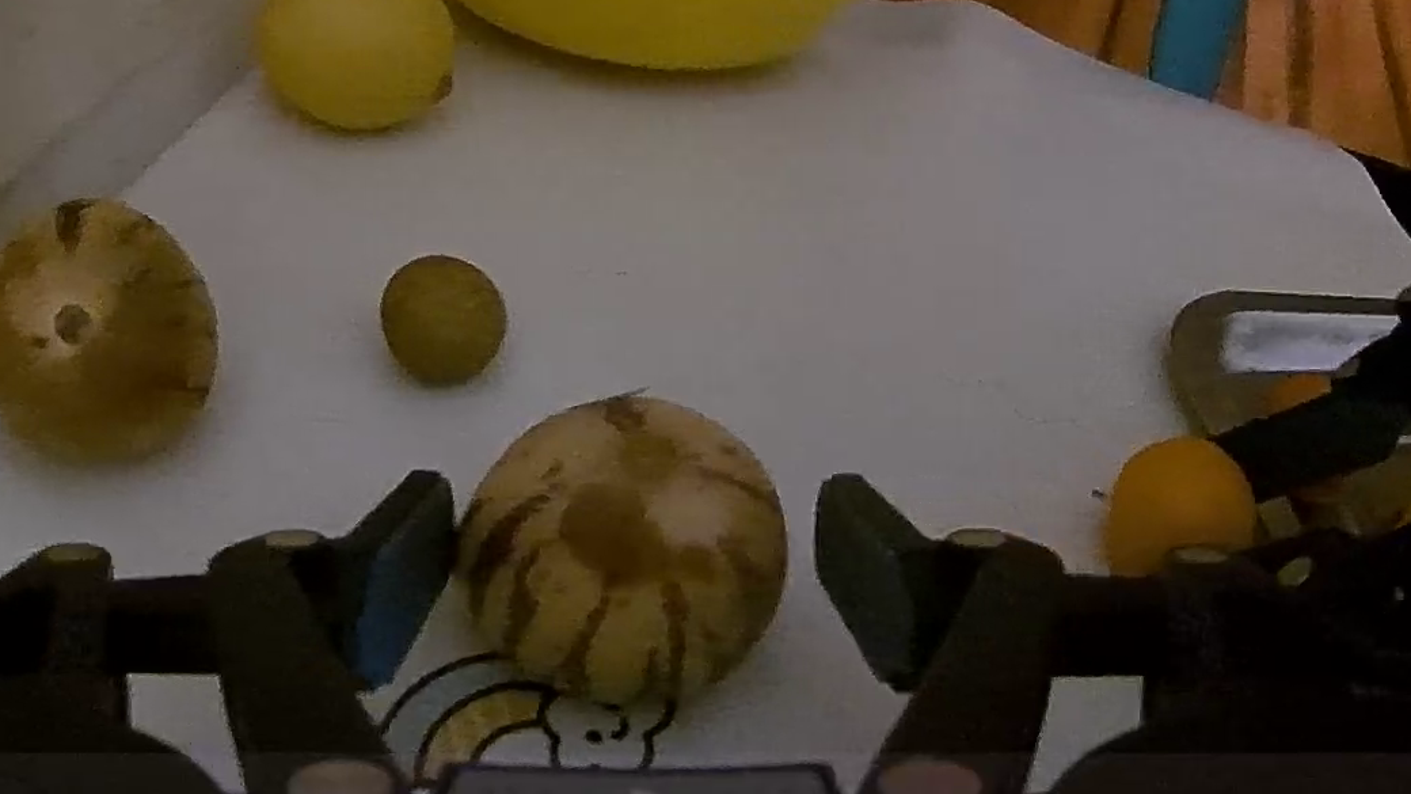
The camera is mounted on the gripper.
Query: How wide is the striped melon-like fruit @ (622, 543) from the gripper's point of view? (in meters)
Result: That'd be about 0.048 meters.
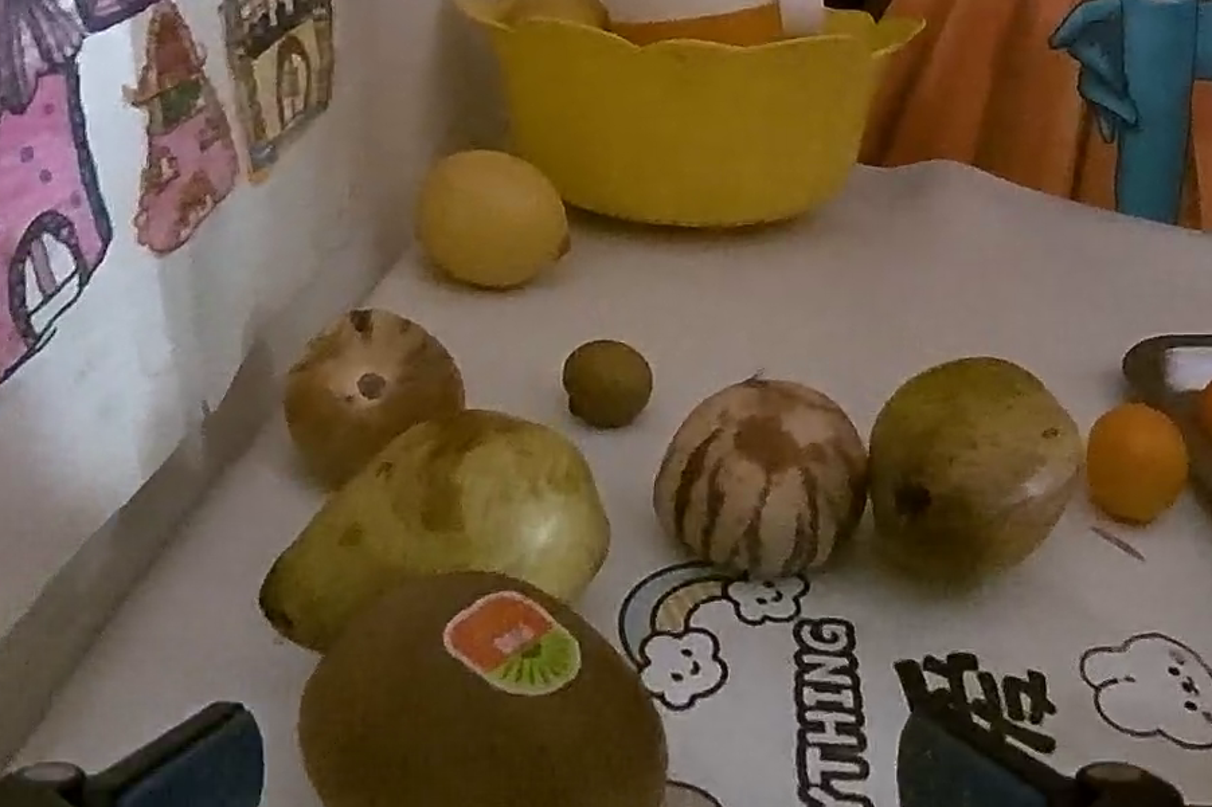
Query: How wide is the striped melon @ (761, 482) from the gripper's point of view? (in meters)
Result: That'd be about 0.049 meters.
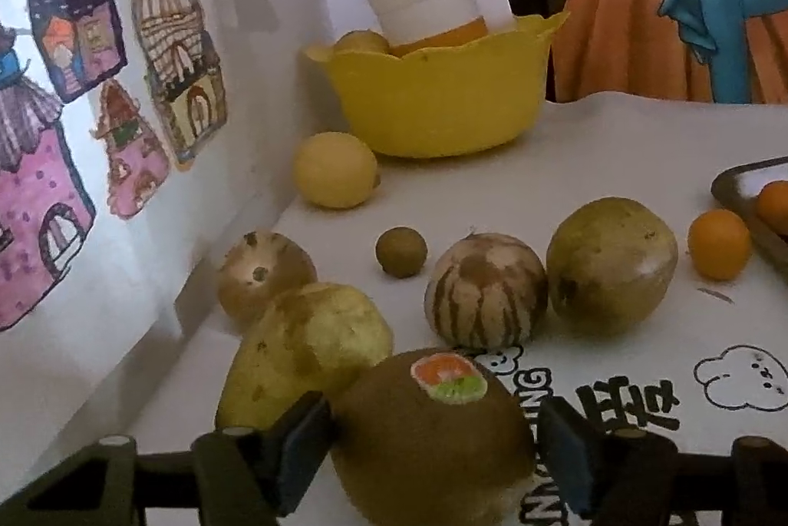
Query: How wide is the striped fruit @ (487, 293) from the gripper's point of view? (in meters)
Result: That'd be about 0.049 meters.
